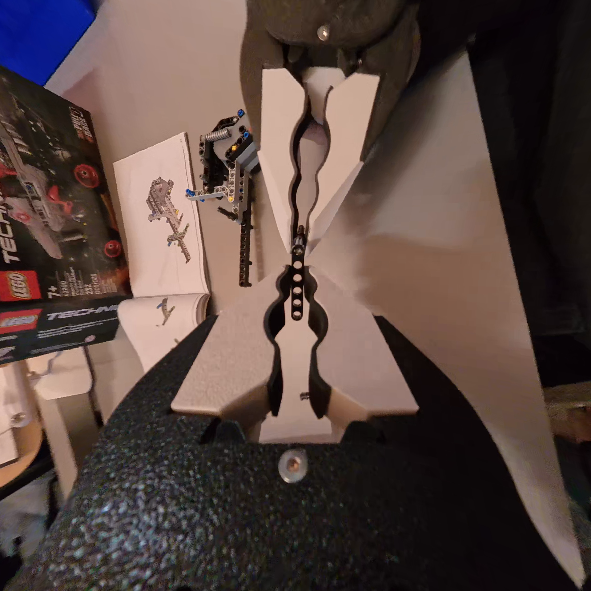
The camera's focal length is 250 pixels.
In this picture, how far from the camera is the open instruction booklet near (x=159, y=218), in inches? 13 inches.
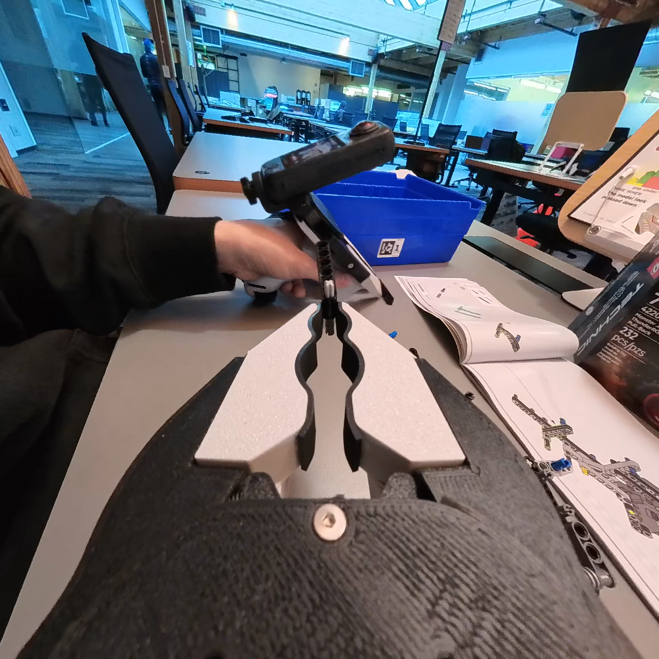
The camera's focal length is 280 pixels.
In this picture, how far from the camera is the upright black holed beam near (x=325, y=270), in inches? 6 inches.
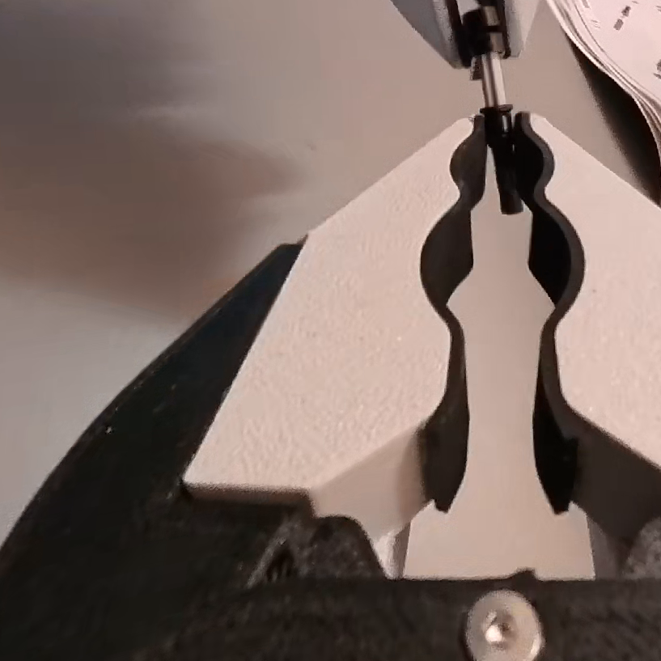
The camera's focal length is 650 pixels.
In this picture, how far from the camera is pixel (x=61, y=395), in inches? 7 inches.
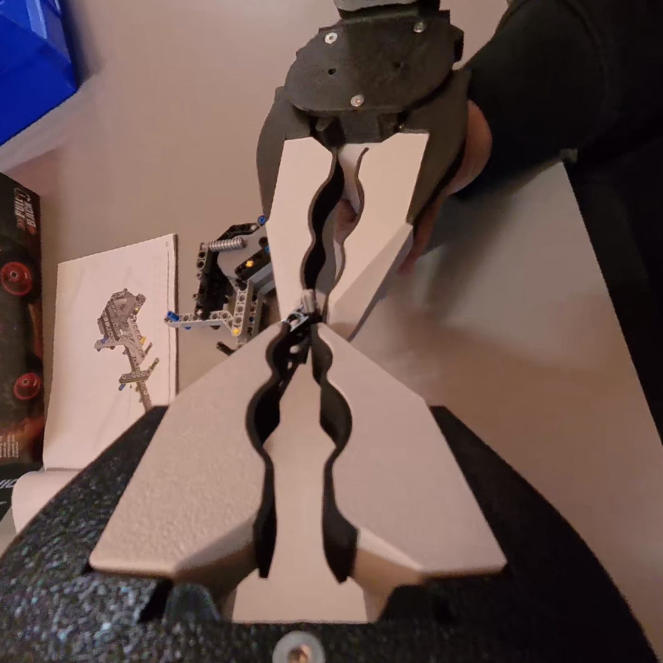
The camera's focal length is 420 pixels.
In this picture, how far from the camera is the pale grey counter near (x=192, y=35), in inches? 16 inches.
